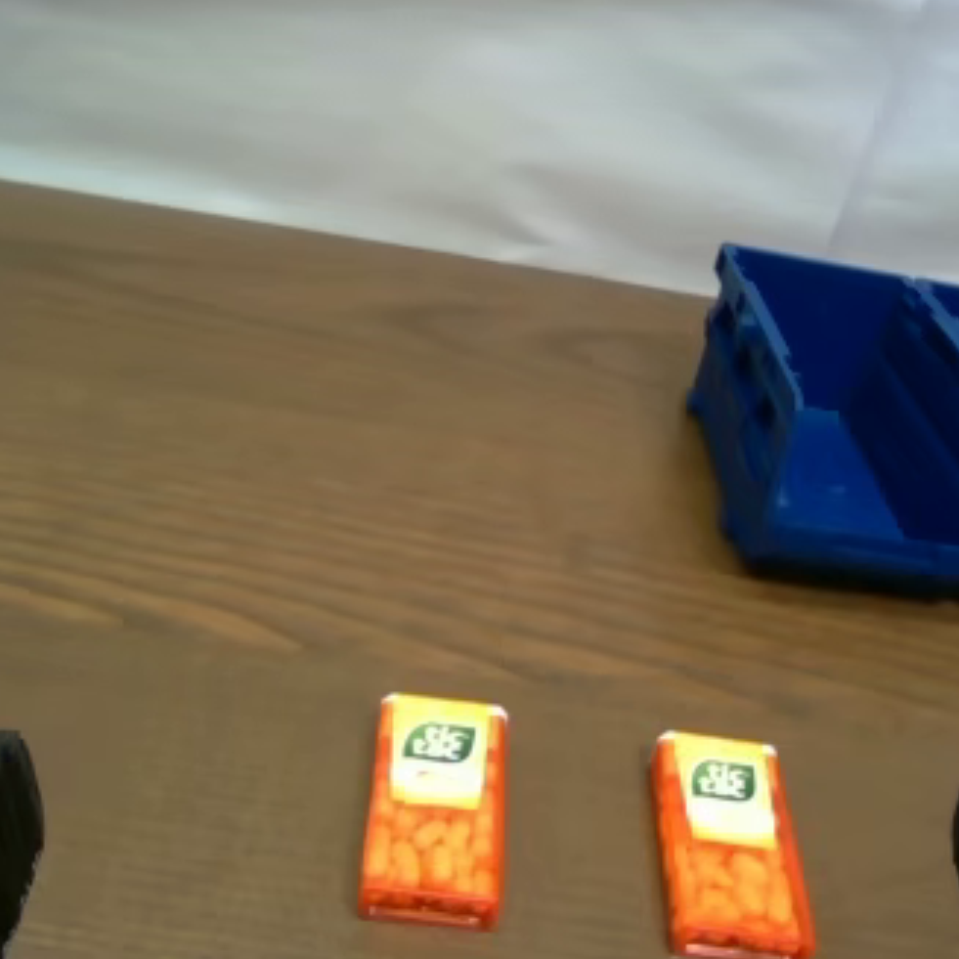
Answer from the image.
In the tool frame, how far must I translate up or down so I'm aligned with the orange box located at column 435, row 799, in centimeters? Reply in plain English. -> In the gripper frame, the vertical correction needed to align with the orange box located at column 435, row 799 is 12.9 cm down.
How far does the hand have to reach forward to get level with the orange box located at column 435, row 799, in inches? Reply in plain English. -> Projected onto the approach axis, the distance from the fingertips to the orange box located at column 435, row 799 comes to 4.7 in.
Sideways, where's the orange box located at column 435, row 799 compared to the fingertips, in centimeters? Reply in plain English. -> Measured sideways from the fingers, the position of the orange box located at column 435, row 799 is 2.0 cm left.
